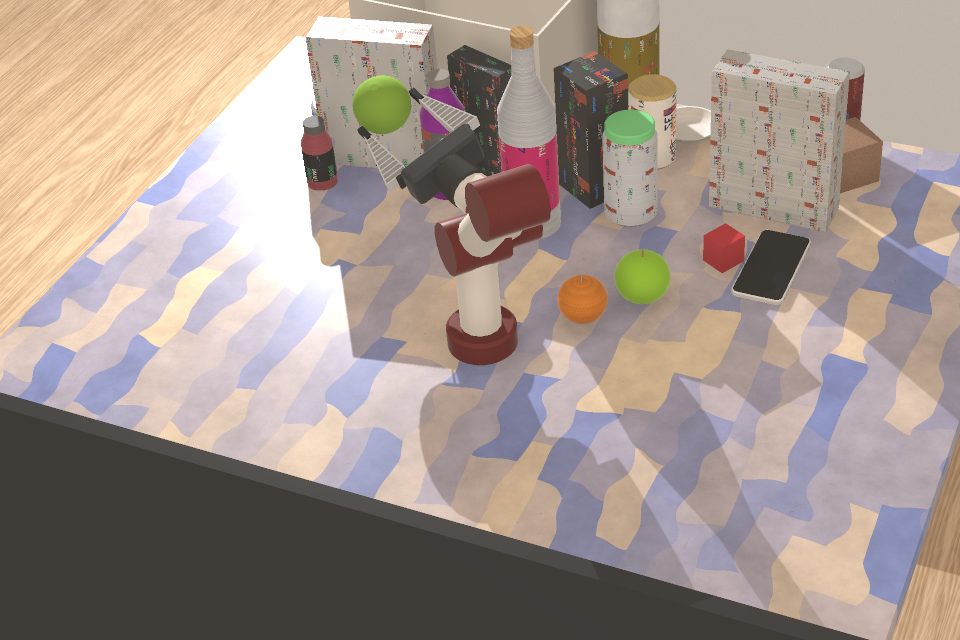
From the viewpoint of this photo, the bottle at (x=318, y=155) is 2.39 m away.
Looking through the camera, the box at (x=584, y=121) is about 2.26 m away.
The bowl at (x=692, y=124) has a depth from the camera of 2.48 m.
